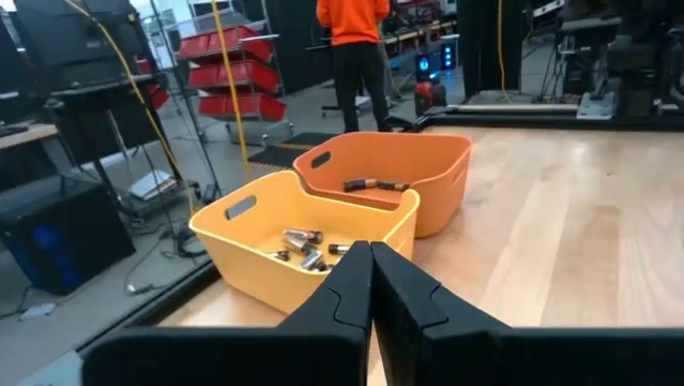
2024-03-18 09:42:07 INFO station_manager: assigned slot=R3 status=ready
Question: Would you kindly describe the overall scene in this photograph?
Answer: Two open plastic containers holding small cylindrical items stand on a light wooden surface, with a dark gripper in the foreground. Behind them is a busy indoor workspace with cables, electronic equipment and a rack of red trays. A person in a bright top and dark trousers stands in the background.

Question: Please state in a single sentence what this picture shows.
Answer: The picture shows a dark gripper in front of two plastic bins of small cylindrical objects on a wooden surface in a cluttered workspace.

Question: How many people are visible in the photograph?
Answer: One person is visible.

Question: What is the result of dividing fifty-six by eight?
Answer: Fifty-six divided by eight is seven.

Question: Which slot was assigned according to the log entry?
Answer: The assigned slot was R3.

Question: The yellow bin at pixel x=304, y=238 — depth, in cm? Don't use digits.
Answer: Forty-one centimetres

